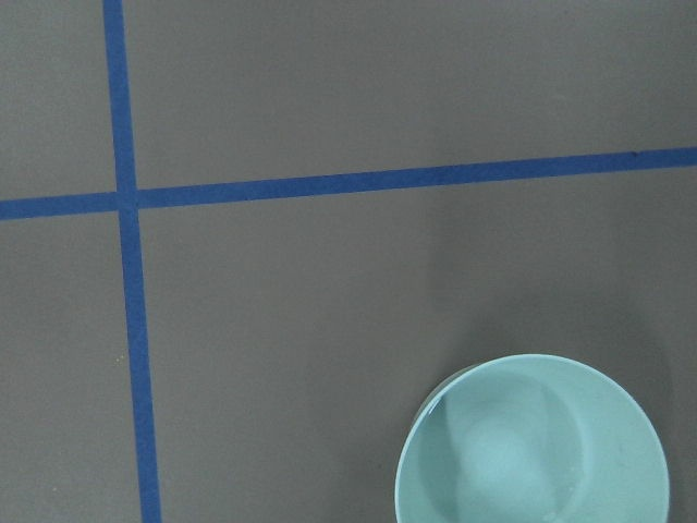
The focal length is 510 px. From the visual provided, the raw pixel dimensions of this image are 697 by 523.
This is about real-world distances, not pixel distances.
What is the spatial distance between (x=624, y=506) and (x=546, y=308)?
0.339 ft

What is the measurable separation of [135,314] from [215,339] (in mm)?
42

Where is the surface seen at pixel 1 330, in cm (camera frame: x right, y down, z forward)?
(-17.3, 3.3, 25.1)

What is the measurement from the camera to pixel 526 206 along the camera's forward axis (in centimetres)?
25.8

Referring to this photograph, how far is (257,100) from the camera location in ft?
0.837

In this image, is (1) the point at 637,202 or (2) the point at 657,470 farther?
(1) the point at 637,202

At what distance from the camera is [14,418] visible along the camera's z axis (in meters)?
0.251

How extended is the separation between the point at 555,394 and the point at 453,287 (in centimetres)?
7.4

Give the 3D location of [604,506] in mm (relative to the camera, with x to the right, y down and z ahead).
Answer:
(128, 121, 251)

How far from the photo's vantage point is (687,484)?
0.259 m

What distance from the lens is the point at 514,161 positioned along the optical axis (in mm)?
258

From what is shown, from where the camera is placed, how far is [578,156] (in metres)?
0.259

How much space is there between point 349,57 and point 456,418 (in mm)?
190

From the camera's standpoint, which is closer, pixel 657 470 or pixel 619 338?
pixel 657 470

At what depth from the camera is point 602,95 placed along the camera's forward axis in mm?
259

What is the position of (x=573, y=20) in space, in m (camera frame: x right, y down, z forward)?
(0.116, -0.125, 0.259)

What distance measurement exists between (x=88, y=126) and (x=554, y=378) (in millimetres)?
262

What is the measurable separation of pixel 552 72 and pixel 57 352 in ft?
0.944

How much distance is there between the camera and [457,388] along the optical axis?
25.4cm

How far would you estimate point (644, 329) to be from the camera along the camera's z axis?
0.259 m
